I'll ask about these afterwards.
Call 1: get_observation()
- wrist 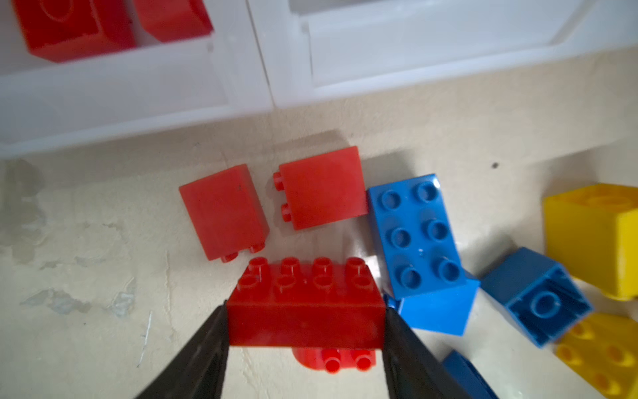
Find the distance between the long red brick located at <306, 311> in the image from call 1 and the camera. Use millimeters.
86 mm

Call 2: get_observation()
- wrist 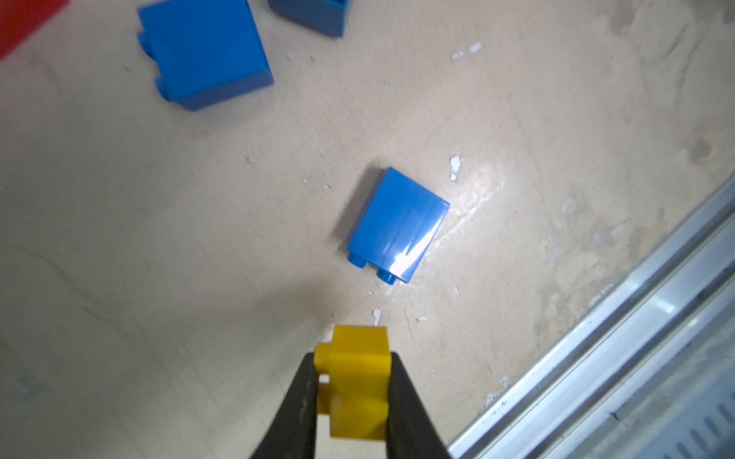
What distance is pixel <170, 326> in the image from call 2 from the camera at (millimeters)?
124 mm

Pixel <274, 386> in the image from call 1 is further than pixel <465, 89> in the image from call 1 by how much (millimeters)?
31 mm

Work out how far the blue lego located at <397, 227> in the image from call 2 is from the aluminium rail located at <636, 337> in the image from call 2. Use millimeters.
160 mm

